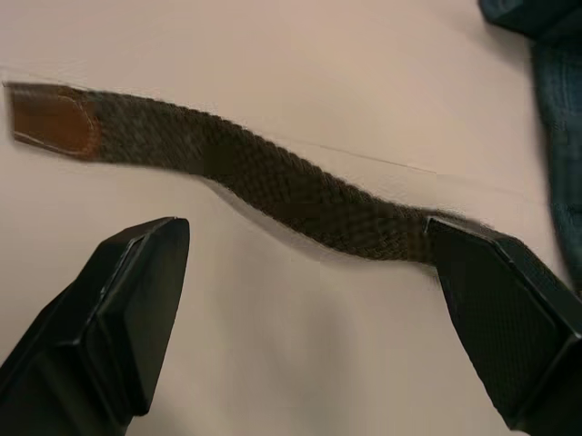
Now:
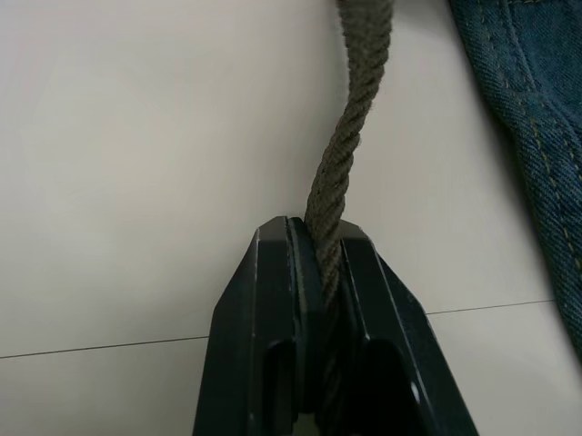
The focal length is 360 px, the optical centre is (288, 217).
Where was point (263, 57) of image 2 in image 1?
[420, 46]
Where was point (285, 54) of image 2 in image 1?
[432, 49]
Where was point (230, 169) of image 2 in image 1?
[395, 90]
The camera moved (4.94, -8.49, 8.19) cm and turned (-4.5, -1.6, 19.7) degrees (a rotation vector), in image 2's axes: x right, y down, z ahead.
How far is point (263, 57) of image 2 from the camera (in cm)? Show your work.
Same point in image 1: (420, 46)
Lens distortion: small
With the camera's turn undone = (420, 46) rotated by (4.5, 1.6, -19.7) degrees = (363, -30)
Shift in x = 363 - 263 = 100 px
Pixels from centre = 363 - 288 = 75 px
Depth = (focal length * move right - pixels from centre * move ahead) / shift = (360 * 4.94 - 75 * 8.19) / 100 = (1778.4 - 614.25) / 100 = 1164.15 / 100 = 11.6 cm
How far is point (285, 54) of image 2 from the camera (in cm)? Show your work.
Same point in image 1: (432, 49)
Lens distortion: small
With the camera's turn undone = (432, 49) rotated by (4.5, 1.6, -19.7) degrees = (377, -32)
Shift in x = 377 - 285 = 92 px
Pixels from centre = 377 - 288 = 89 px
Depth = (focal length * move right - pixels from centre * move ahead) / shift = (360 * 4.94 - 89 * 8.19) / 92 = (1778.4 - 728.91) / 92 = 1049.49 / 92 = 11.4 cm
